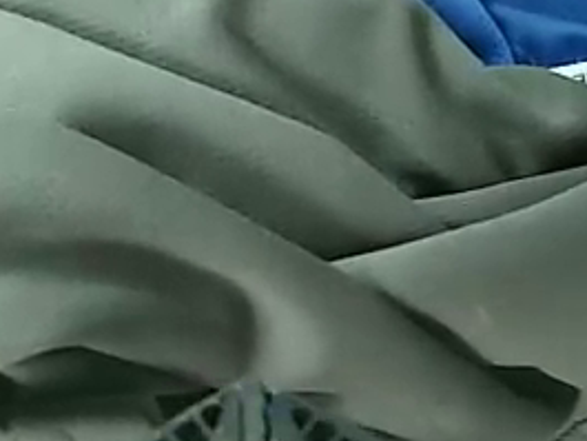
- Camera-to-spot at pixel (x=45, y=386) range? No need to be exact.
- 15 cm
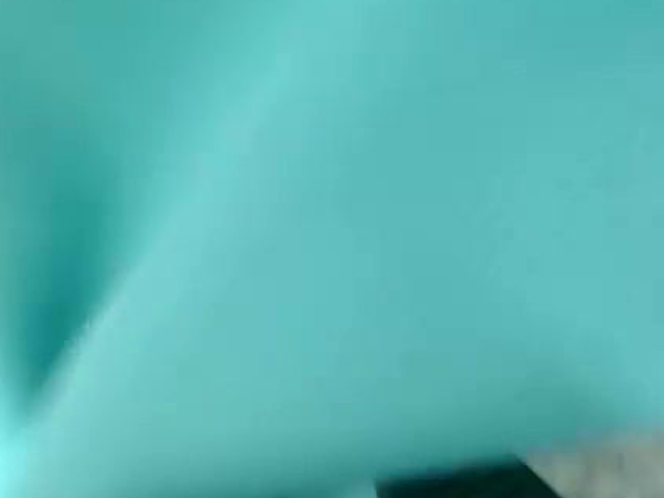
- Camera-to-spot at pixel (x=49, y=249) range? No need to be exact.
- 12 cm
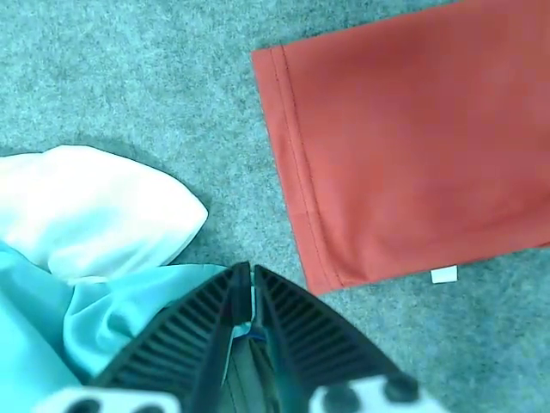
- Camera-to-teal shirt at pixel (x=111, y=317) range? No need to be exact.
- 19 cm
